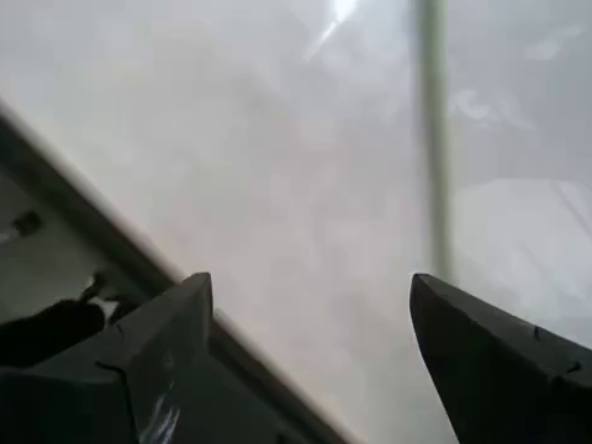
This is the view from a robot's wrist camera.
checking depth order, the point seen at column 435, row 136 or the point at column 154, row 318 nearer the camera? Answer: The point at column 154, row 318
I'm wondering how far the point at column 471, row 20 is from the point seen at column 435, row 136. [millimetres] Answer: 45 mm
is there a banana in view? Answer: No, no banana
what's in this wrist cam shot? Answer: A blurry view of a pale, shiny surface with a greenish-grey strip across it, a dark diagonal edge at the left, and two black gripper fingers at the bottom.
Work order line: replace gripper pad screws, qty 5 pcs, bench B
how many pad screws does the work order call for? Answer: It calls for 5 pcs.
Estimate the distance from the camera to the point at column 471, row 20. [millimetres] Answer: 155 mm
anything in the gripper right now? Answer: Nothing visible between the fingers
